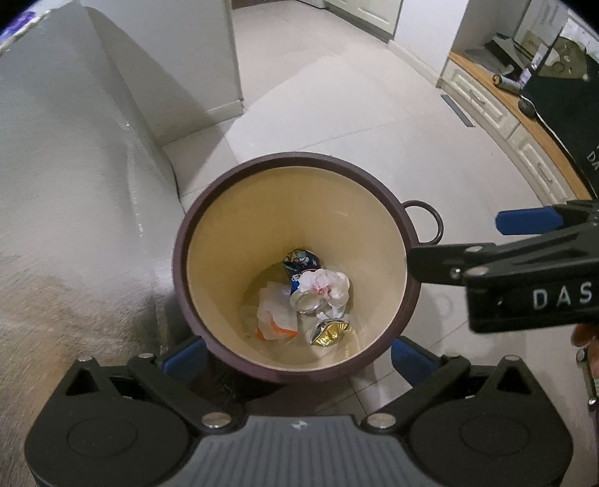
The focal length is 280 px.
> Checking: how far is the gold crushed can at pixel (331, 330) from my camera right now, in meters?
0.464 meters.
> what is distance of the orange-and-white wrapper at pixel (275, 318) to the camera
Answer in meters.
0.463 meters.
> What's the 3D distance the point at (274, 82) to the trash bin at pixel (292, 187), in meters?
1.088 meters.
